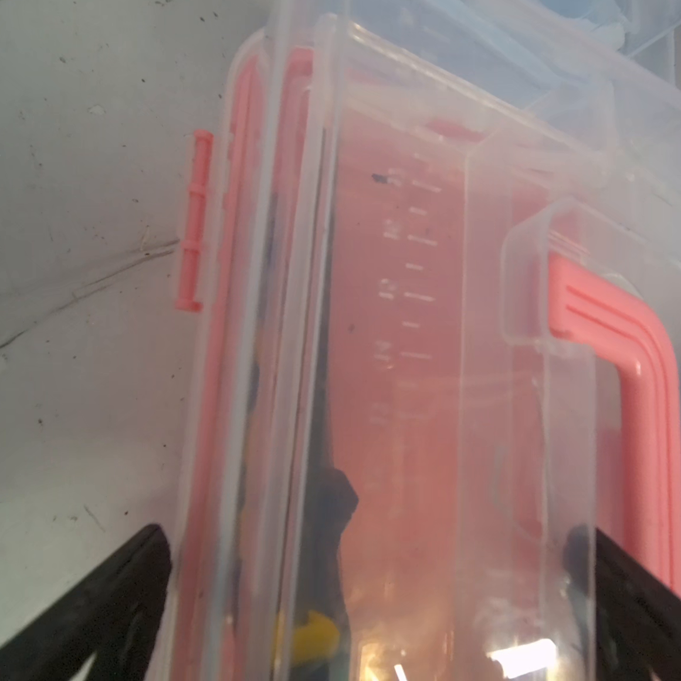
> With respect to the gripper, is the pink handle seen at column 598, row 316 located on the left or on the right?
Right, no doubt.
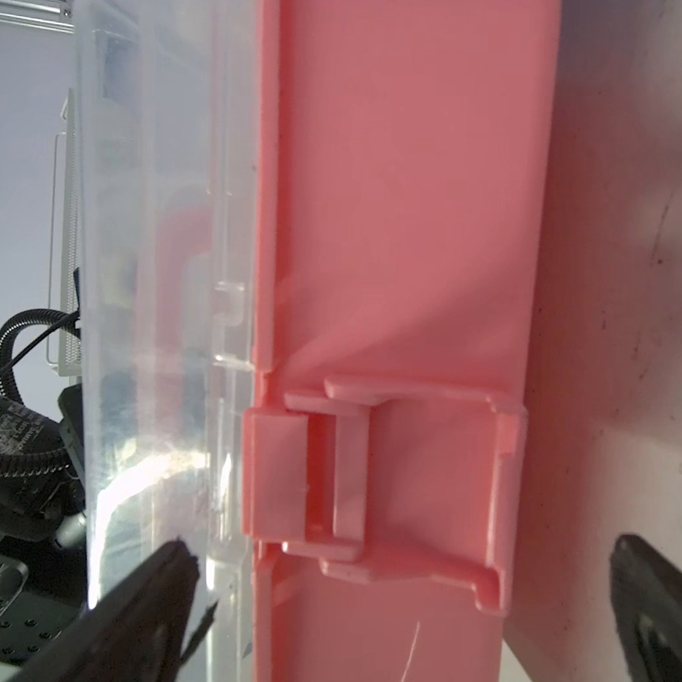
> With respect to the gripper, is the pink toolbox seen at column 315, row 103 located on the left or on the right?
Left, no doubt.
